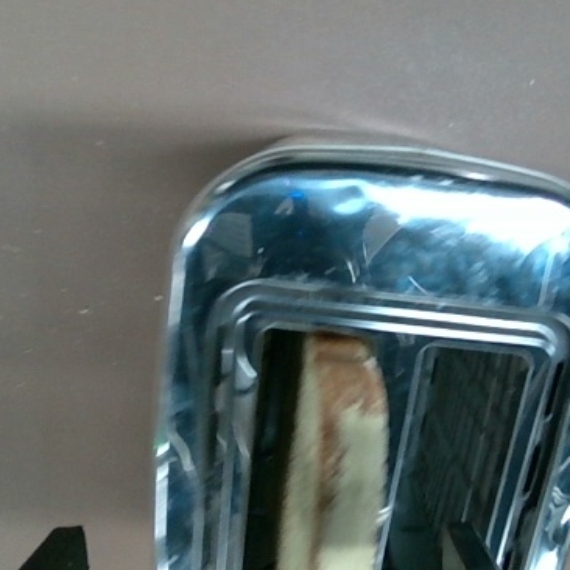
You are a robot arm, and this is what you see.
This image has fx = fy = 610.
**Question:** In the image from the wrist camera, what shift lines the gripper up on the toast at (334,500), in centimeters?
**Answer:** Right: 1.9cm, then up: 0.4cm.

**Question:** If we only count the gripper's forward direction, how far is the toast at (334,500) from the fingertips, in centimeters?
**Answer:** 1.4cm.

